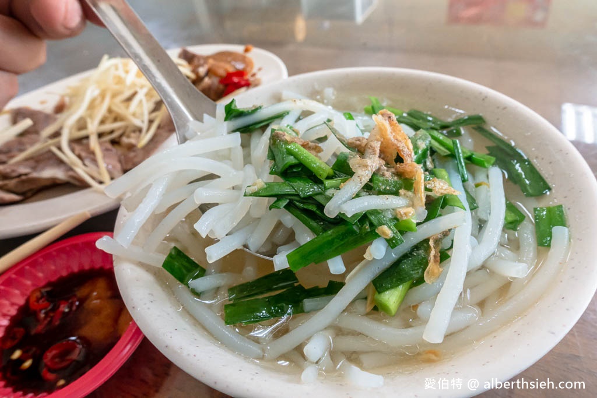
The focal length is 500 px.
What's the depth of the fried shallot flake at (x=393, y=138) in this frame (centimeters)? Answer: 14.6 centimeters
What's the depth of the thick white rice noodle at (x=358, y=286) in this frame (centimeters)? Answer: 13.8 centimeters
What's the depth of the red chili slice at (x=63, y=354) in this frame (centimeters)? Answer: 16.1 centimeters
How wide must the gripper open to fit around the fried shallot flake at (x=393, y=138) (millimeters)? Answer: 7 millimeters
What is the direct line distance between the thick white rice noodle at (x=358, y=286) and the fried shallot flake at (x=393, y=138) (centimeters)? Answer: 4.4 centimeters
